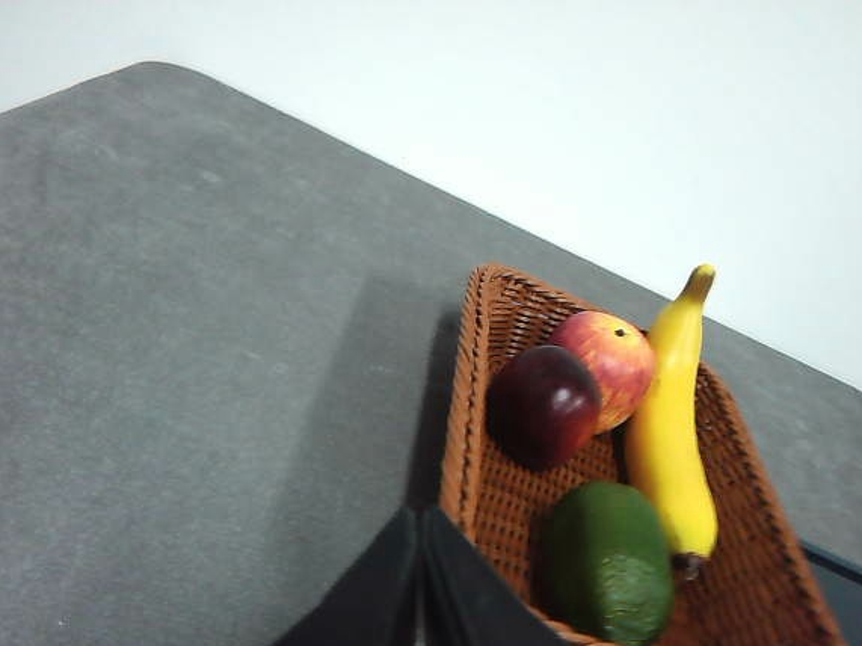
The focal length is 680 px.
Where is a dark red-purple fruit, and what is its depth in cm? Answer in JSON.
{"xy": [544, 405], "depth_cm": 36.6}
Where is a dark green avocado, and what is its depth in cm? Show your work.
Position in the image: (606, 563)
Edges: (539, 533), (674, 586)
Apparent span = √((674 − 539)² + (586 − 533)²) = 145 px
Physical span ≈ 6.3 cm
Depth = focal length × physical span / apparent span = 680 × 6.3 / 145 = 29.5 cm
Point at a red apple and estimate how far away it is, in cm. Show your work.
Position in the image: (609, 364)
Edges: (586, 310), (633, 412)
Apparent span = √((633 − 586)² + (412 − 310)²) = 112 px
Physical span ≈ 7.0 cm
Depth = focal length × physical span / apparent span = 680 × 7.0 / 112 = 42.5 cm
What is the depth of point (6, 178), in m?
0.416
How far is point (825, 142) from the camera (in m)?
0.676
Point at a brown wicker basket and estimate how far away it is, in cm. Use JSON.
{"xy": [772, 636], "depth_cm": 32.4}
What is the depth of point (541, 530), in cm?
36.0
